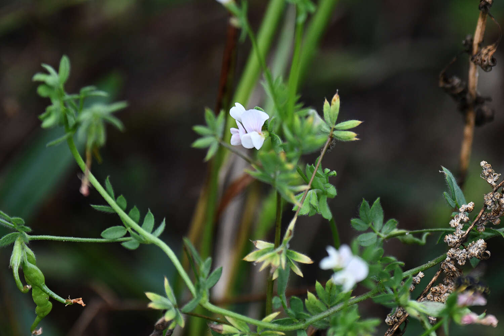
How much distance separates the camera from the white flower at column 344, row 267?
Roughly 5.0 inches.
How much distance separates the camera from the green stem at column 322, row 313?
Roughly 5.8 inches.
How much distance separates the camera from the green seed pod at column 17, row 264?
Roughly 5.8 inches.
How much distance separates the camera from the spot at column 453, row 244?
Roughly 6.0 inches.
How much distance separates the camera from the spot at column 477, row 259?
Roughly 6.0 inches.
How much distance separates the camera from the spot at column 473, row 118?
Roughly 8.3 inches.
